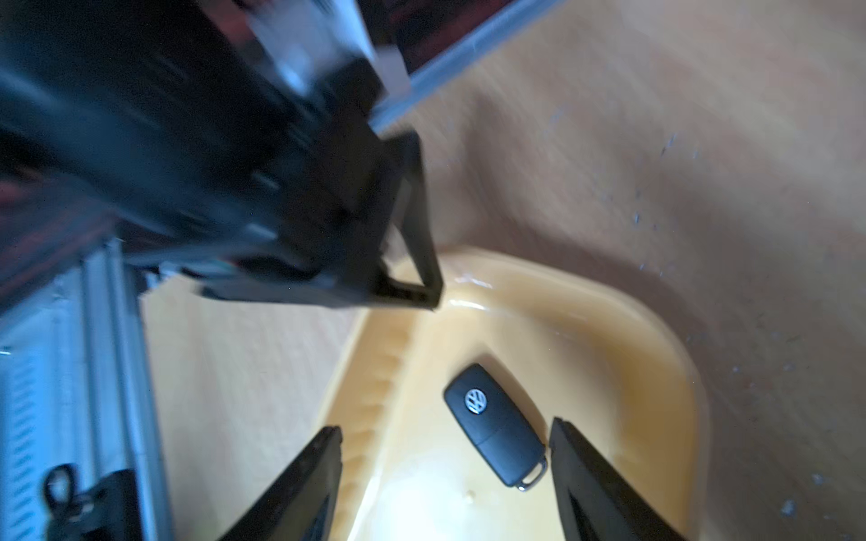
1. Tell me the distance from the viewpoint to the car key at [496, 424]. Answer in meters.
0.179 meters
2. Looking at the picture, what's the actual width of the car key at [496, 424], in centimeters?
3.4 centimeters
